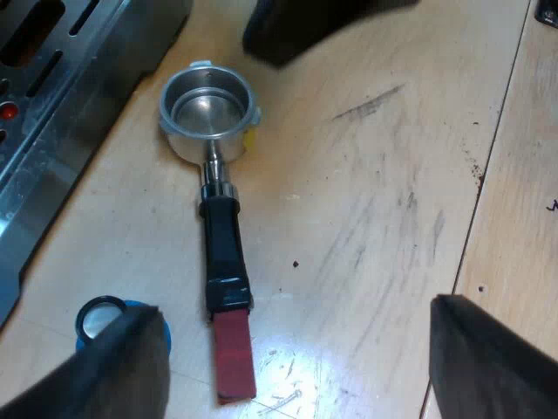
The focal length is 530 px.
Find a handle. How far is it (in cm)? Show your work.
Location: (227, 288)
Opposite edges: (206, 257), (241, 252)
Apparent size = √((241 − 206)² + (257 − 252)²) = 35 px
Actual size ≈ 2.1 cm
Distance from the camera = focal length × actual size / apparent size = 530 × 2.1 / 35 = 31.8 cm
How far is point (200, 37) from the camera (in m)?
0.40
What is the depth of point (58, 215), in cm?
33.3
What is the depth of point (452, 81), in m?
0.41
